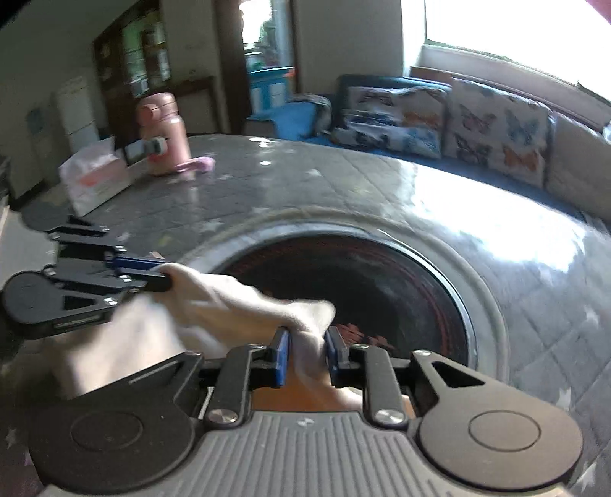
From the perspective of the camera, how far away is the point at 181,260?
28.0 centimetres

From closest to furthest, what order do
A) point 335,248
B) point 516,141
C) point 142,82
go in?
point 335,248, point 516,141, point 142,82

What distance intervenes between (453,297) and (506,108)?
1.51m

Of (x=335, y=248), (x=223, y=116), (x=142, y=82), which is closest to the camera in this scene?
(x=335, y=248)

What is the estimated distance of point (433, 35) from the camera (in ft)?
5.28

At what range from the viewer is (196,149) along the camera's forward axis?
1.850 feet

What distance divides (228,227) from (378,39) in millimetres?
1846

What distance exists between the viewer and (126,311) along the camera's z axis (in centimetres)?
19.1

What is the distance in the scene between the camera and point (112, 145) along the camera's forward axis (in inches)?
16.69

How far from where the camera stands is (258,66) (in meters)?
3.06

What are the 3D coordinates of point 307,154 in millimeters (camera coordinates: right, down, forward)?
(3, -195, 475)

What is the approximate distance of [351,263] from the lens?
0.871 ft

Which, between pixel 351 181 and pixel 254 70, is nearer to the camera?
pixel 351 181

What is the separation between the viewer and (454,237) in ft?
0.93

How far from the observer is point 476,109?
1159mm

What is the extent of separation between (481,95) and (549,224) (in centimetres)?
131.6

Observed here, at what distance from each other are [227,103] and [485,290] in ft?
9.05

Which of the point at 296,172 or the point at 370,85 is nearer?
the point at 296,172

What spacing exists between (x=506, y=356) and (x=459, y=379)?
154 mm

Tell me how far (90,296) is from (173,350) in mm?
72

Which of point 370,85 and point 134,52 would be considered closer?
point 370,85

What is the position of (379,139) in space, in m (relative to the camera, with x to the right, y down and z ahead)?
(0.384, -0.662, 1.357)

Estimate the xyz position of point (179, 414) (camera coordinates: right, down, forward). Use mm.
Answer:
(-29, 34, 54)
